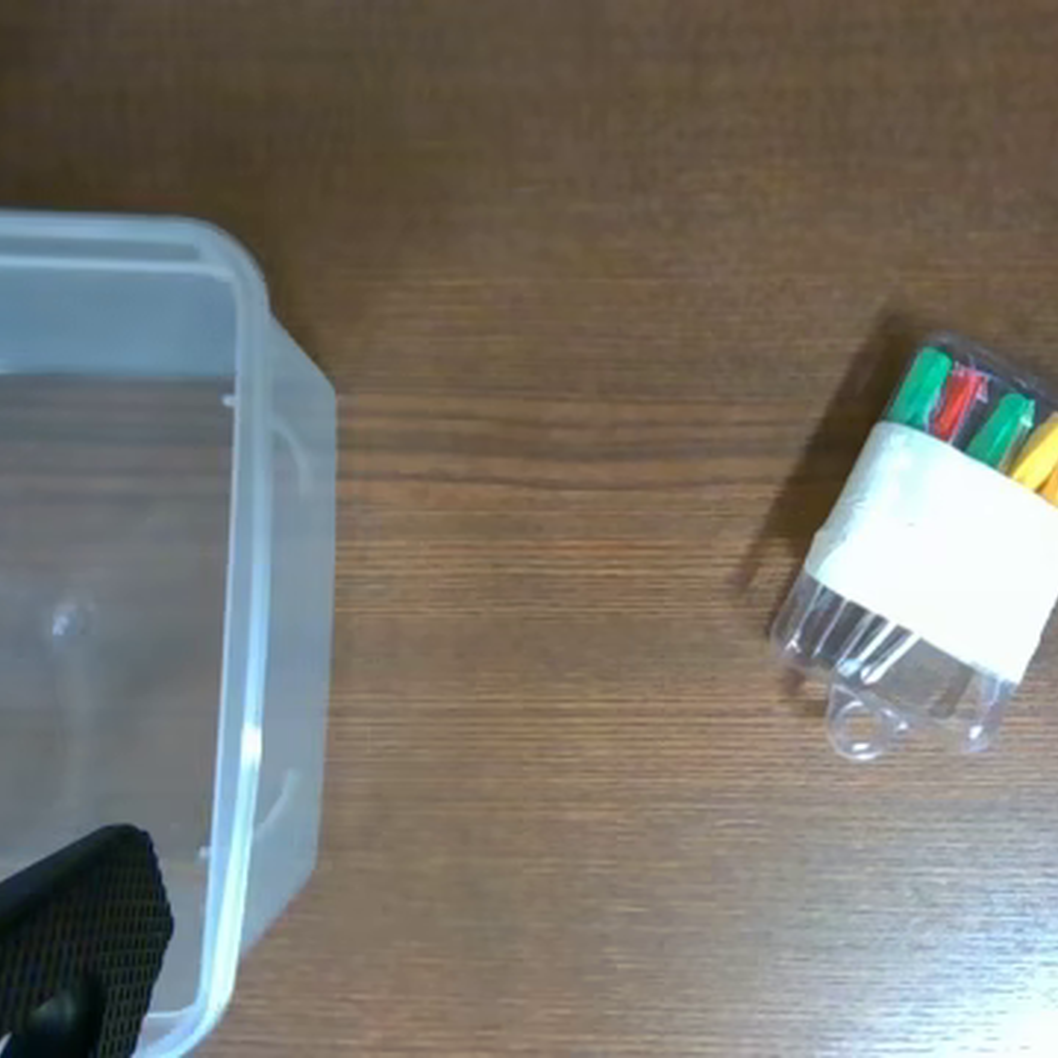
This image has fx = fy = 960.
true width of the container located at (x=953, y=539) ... 7.0 centimeters
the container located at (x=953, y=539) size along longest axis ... 13.1 centimeters
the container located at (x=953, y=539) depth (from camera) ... 27.6 centimeters
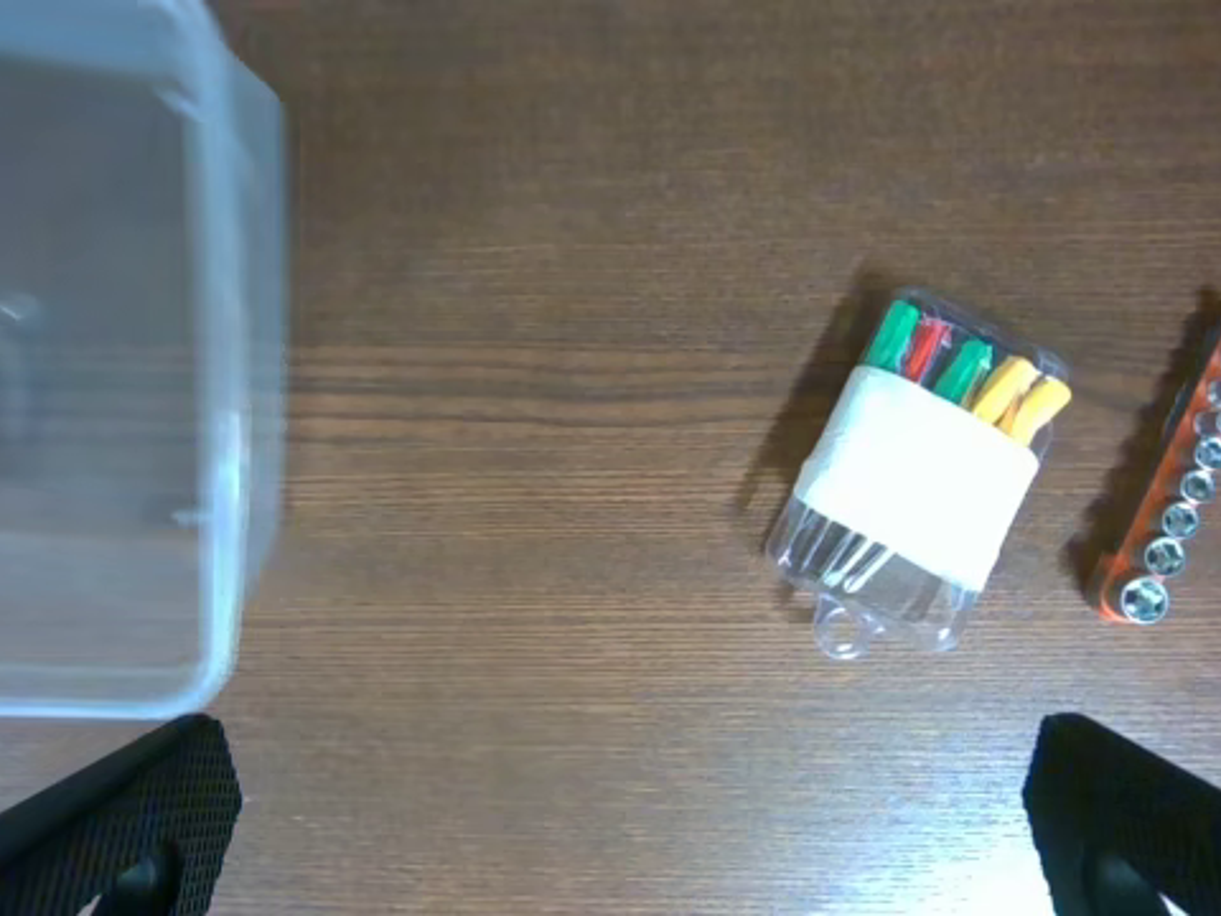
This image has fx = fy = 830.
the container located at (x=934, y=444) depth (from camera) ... 27.7 centimeters
